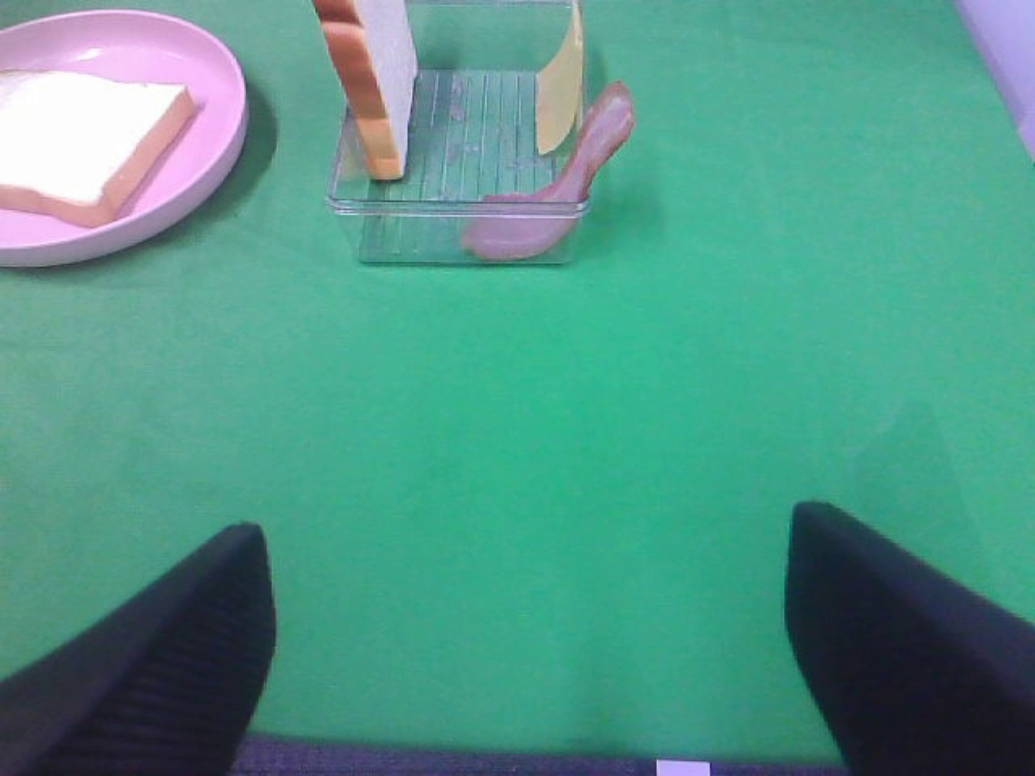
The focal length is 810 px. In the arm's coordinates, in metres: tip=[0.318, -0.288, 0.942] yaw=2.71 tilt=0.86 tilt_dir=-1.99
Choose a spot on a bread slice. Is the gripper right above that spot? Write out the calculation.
Bread slice: pixel (81, 136)
Where the gripper would land: (510, 710)
Error right in the picture ~ -0.238 m
Error up in the picture ~ 0.298 m
Picture right, in the arm's axes = (cos(yaw), sin(yaw)) = (cos(2.71), sin(2.71)) = (-0.908, 0.418)
Picture up, in the arm's axes = (-sin(yaw), cos(yaw)) = (-0.418, -0.908)
Move = error right * picture right + error up * picture up = -0.238 * (-0.908, 0.418) + 0.298 * (-0.418, -0.908) = (0.092, -0.370) m
New position = tip + move = (0.318, -0.288) + (0.092, -0.370) = (0.410, -0.658) m
Distance to move = sqrt(0.092**2 + (-0.370)**2) = 0.381 m
Lined up (within 0.02 m)? 0.381 >= 0.02, so no
